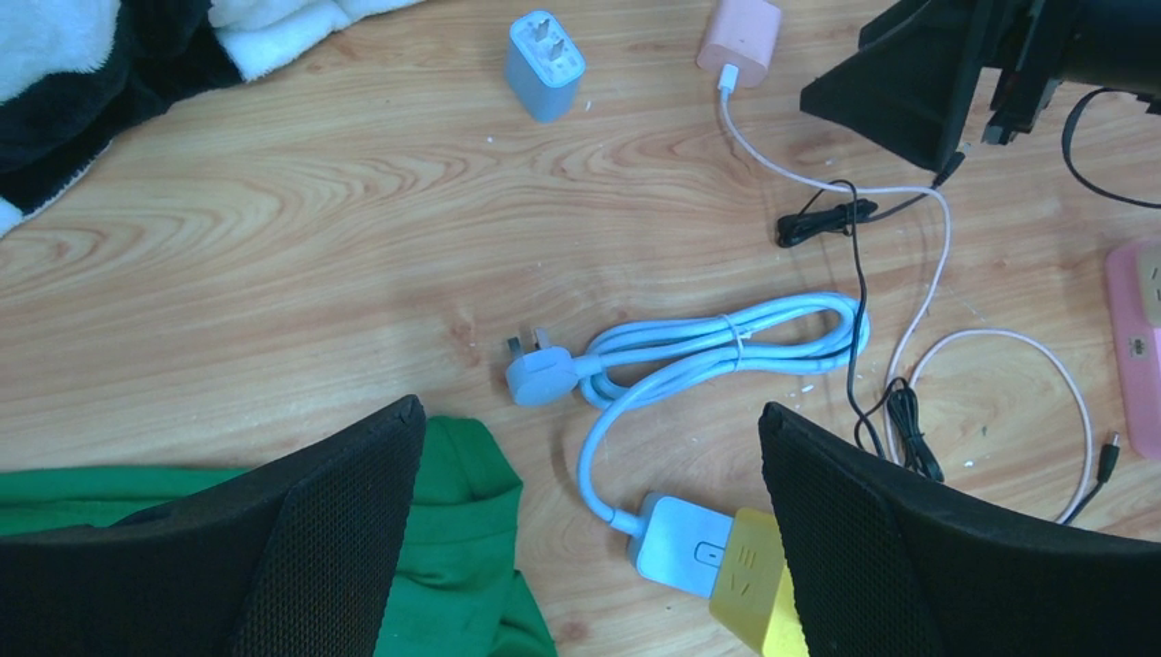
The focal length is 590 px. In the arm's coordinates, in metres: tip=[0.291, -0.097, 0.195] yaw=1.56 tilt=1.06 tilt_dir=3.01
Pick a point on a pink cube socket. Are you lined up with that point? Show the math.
Pink cube socket: at (756, 30)
Spot straight below the gripper: (524, 422)
Gap right in the picture: about 0.128 m
Gap up in the picture: about 0.236 m
Picture right, in the arm's axes = (cos(yaw), sin(yaw)) = (cos(1.56), sin(1.56)) = (0.011, 1.000)
Picture up, in the arm's axes = (-sin(yaw), cos(yaw)) = (-1.000, 0.011)
Move = gap right * picture right + gap up * picture up = 0.128 * (0.011, 1.000) + 0.236 * (-1.000, 0.011) = (-0.235, 0.131) m
Goal = tip + move = (0.291, -0.097) + (-0.235, 0.131) = (0.056, 0.034) m
Length of the move = sqrt((-0.235)^2 + 0.131^2) = 0.269 m
Lined up (within 0.02 m)? 0.269 >= 0.02, so no
